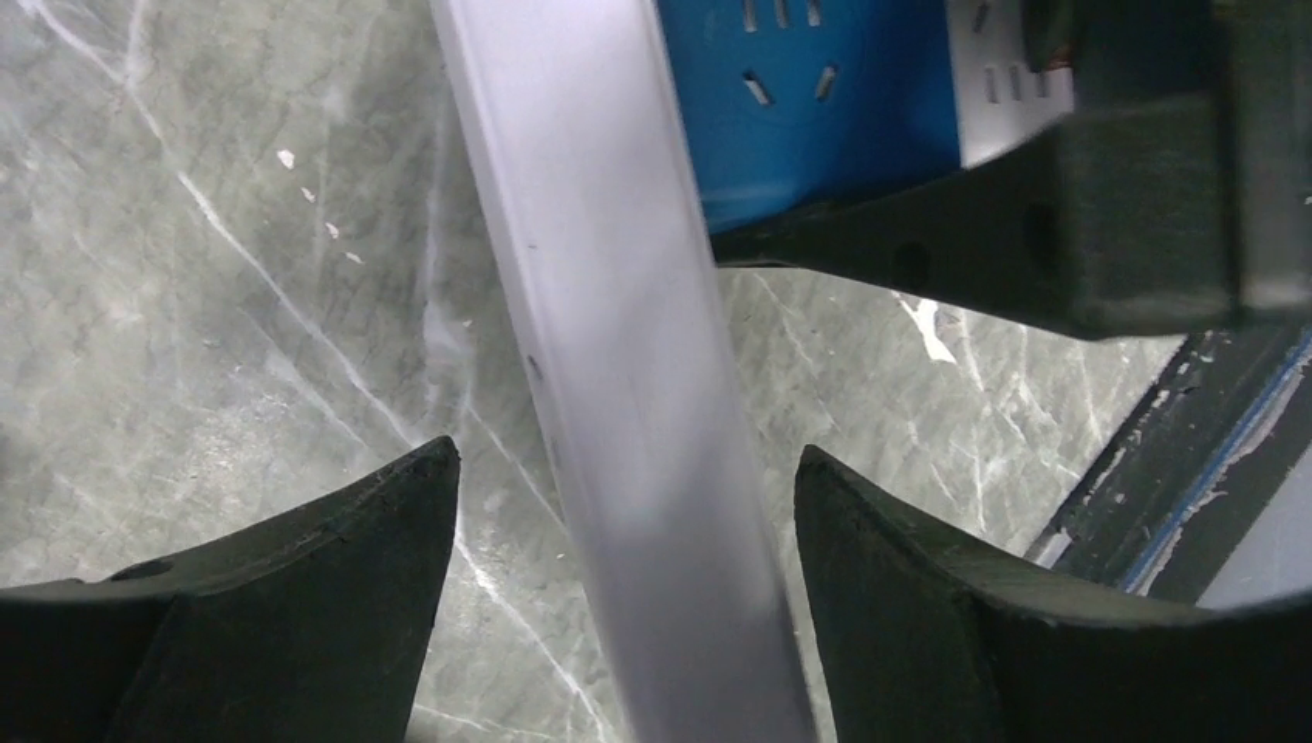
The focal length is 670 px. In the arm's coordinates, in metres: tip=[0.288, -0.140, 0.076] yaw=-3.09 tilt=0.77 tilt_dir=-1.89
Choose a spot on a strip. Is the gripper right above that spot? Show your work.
Strip: pixel (621, 356)
Spot straight below the gripper: (627, 454)
Gap right in the image ≈ -0.014 m
Gap up in the image ≈ 0.029 m
Image right, in the arm's axes = (cos(yaw), sin(yaw)) = (cos(-3.09), sin(-3.09)) = (-0.999, -0.052)
Image up, in the arm's axes = (-sin(yaw), cos(yaw)) = (0.052, -0.999)
Move = gap right · image right + gap up · image up = -0.014 · (-0.999, -0.052) + 0.029 · (0.052, -0.999) = (0.015, -0.028) m
Goal = tip + move = (0.288, -0.140) + (0.015, -0.028) = (0.303, -0.168) m
Length of the move = √(0.015² + (-0.028)²) = 0.032 m
Lined up (within 0.02 m)? 0.032 ≥ 0.02, so no
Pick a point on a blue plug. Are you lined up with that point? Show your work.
Blue plug: pixel (820, 92)
Spot straight below the gripper: (627, 454)
Gap right in the image ≈ 0.032 m
Gap up in the image ≈ 0.074 m
Image right, in the arm's axes = (cos(yaw), sin(yaw)) = (cos(-3.09), sin(-3.09)) = (-0.999, -0.052)
Image up, in the arm's axes = (-sin(yaw), cos(yaw)) = (0.052, -0.999)
Move = gap right · image right + gap up · image up = 0.032 · (-0.999, -0.052) + 0.074 · (0.052, -0.999) = (-0.028, -0.076) m
Goal = tip + move = (0.288, -0.140) + (-0.028, -0.076) = (0.260, -0.216) m
Length of the move = √((-0.028)² + (-0.076)²) = 0.081 m
Lined up (within 0.02 m)? 0.081 ≥ 0.02, so no
